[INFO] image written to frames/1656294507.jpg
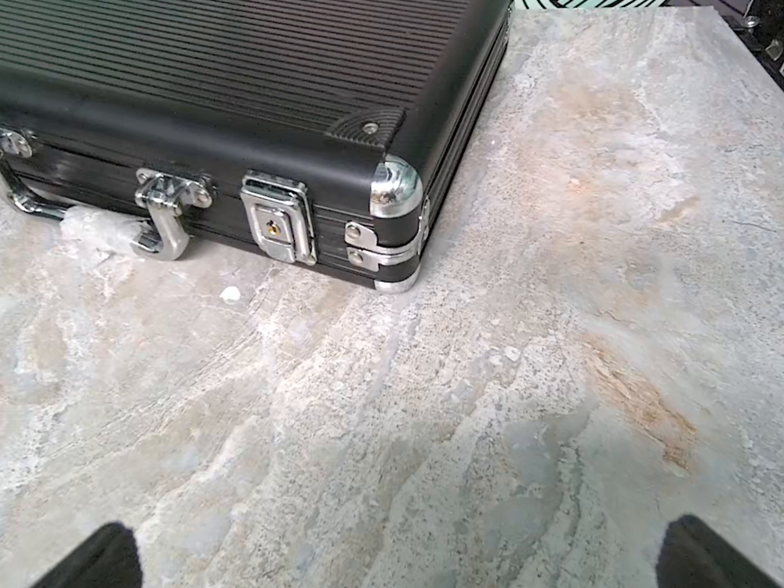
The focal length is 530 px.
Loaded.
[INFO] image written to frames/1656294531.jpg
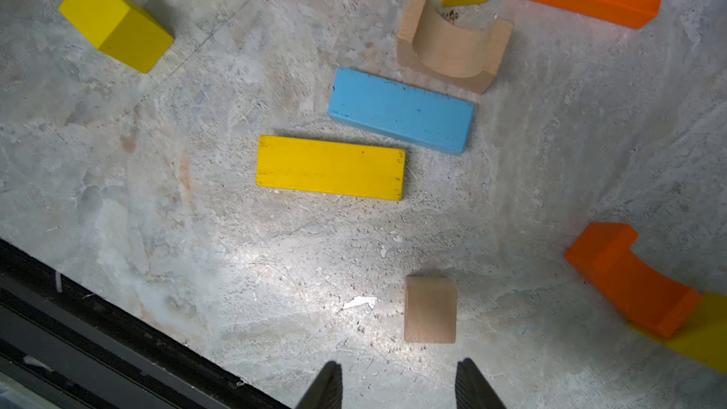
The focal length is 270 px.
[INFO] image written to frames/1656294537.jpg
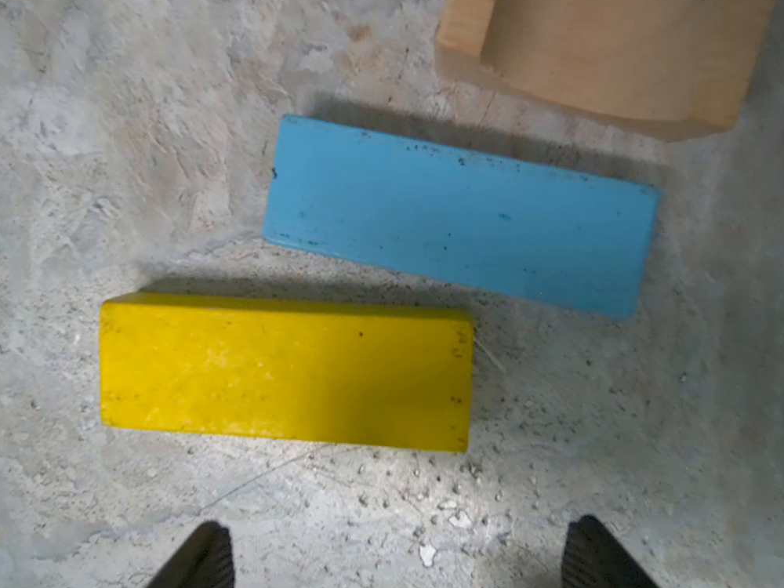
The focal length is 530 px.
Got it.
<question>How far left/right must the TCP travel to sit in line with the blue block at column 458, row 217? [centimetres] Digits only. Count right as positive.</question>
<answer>1.7</answer>
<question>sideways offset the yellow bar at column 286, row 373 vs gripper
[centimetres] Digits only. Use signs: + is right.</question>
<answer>-2.3</answer>
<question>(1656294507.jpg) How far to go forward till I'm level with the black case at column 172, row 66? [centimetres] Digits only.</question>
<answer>18.7</answer>
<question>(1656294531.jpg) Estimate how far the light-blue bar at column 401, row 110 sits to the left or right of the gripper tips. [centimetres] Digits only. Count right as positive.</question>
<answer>0.6</answer>
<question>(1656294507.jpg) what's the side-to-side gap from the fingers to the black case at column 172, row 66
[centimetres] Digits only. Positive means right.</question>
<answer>-9.7</answer>
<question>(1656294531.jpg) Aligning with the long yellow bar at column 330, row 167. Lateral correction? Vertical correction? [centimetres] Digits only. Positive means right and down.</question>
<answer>(-3.8, -4.0)</answer>
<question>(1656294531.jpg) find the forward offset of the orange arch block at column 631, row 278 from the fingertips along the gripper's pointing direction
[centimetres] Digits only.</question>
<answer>7.0</answer>
